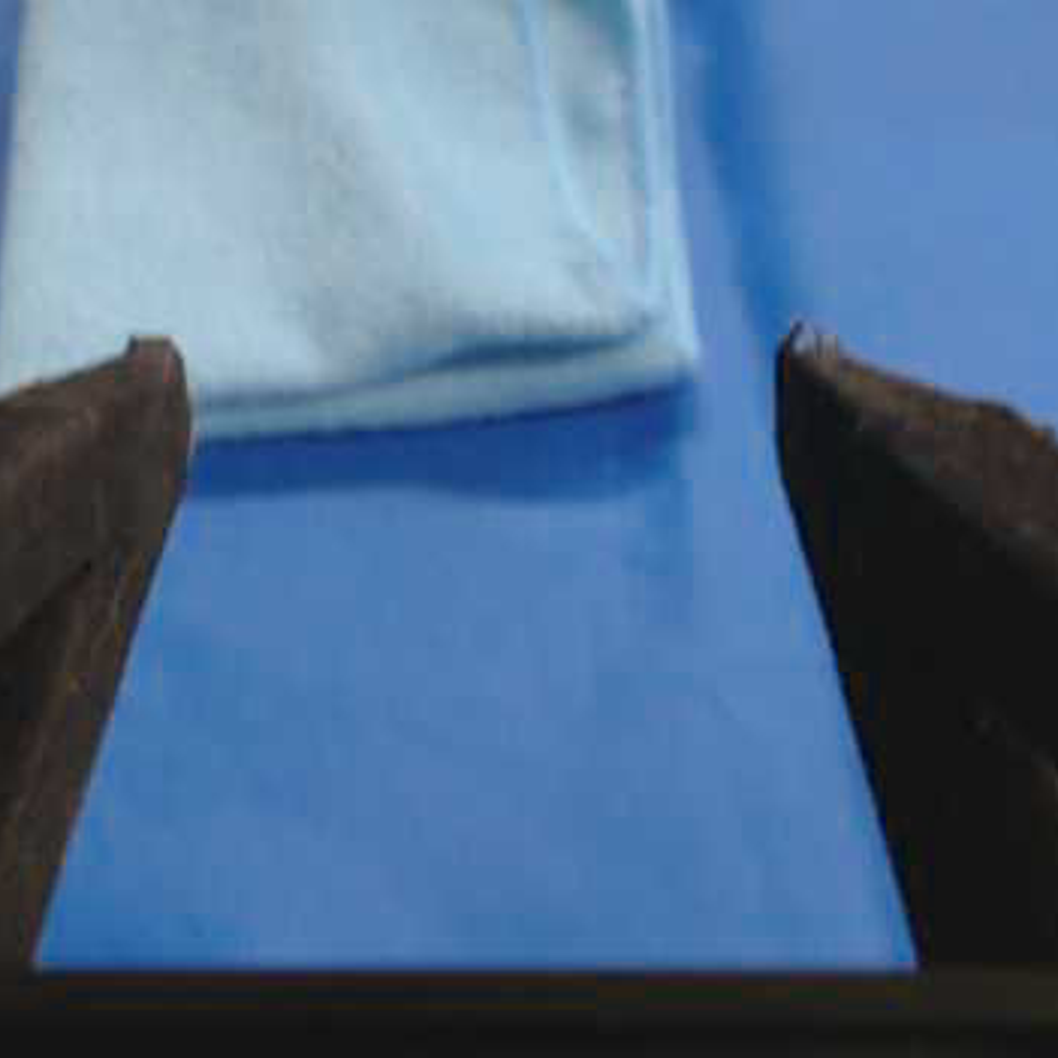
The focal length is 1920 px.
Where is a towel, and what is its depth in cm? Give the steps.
Location: (351, 152)
Endpoints: (10, 145), (673, 162)
Size in pixels = √((673 - 10)² + (162 - 145)²) = 663 px
Actual size ≈ 14.9 cm
Distance = focal length · actual size / size in pixels = 1920 · 14.9 / 663 = 43.1 cm
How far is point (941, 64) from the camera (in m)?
0.456
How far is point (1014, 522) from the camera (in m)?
0.113
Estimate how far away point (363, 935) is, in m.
0.336
